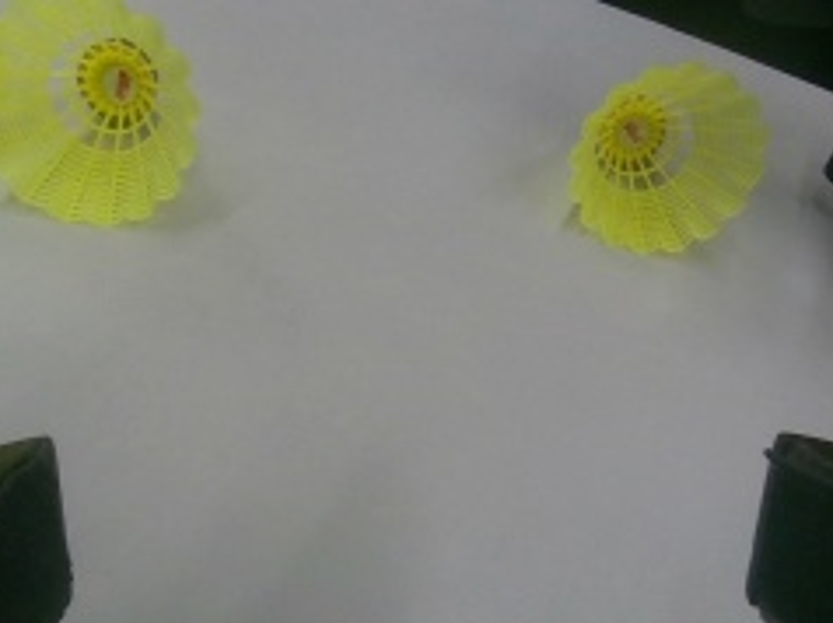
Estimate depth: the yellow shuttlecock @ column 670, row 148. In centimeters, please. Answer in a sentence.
Judging by eye, the yellow shuttlecock @ column 670, row 148 is 27.9 cm from the camera.

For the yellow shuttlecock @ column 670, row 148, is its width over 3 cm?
yes

